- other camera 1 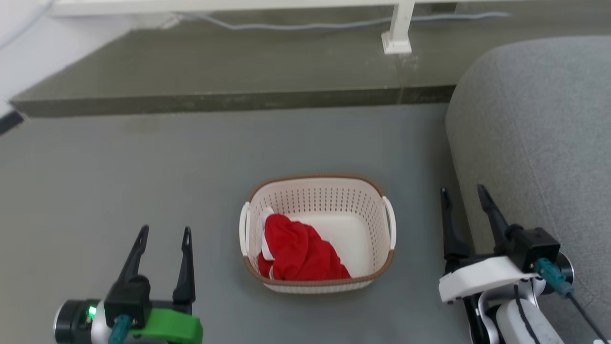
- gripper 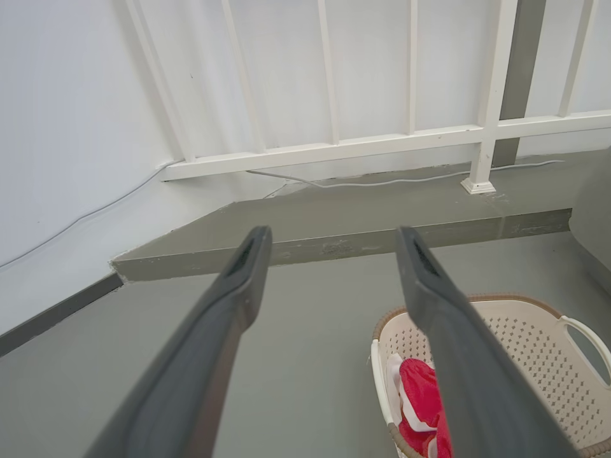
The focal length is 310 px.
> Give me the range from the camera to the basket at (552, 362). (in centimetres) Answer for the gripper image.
The basket at (552, 362) sits about 43.5 centimeters away.
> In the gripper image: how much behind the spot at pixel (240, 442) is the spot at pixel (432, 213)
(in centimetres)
Something like 29.6 centimeters.
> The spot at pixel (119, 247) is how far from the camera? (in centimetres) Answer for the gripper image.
It's 82.4 centimeters away.
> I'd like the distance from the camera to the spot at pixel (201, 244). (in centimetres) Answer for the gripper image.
Roughly 82.9 centimeters from the viewpoint.
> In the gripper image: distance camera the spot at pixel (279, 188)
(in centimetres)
Roughly 105.7 centimeters from the viewpoint.
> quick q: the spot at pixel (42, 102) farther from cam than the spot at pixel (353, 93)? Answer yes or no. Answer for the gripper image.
No
